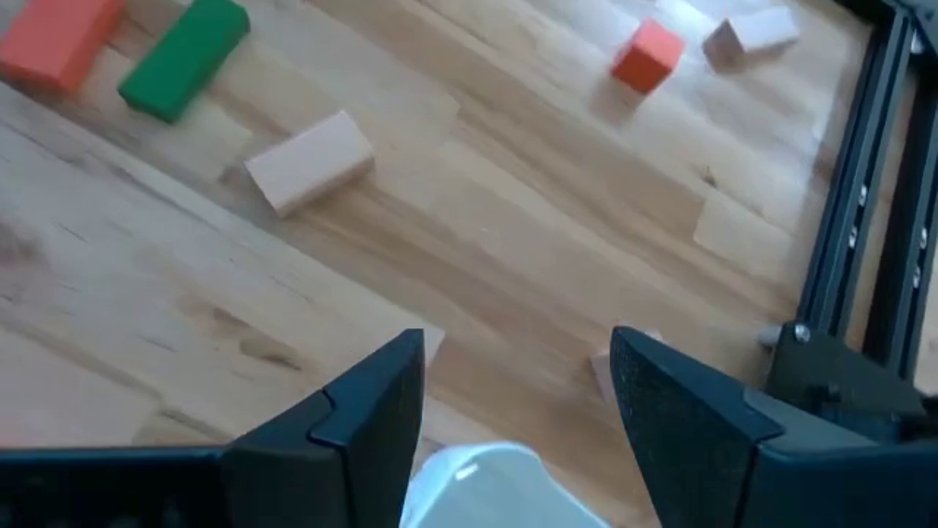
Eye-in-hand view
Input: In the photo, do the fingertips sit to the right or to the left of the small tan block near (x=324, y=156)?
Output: Right
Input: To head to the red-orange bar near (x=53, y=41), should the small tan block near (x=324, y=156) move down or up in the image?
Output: Up
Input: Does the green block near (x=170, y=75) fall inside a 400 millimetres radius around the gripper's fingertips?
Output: Yes
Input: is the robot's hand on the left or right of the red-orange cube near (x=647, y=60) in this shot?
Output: Left
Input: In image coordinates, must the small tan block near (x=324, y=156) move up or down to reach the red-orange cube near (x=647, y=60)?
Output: Up
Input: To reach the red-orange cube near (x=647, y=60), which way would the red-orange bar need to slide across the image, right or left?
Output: Right
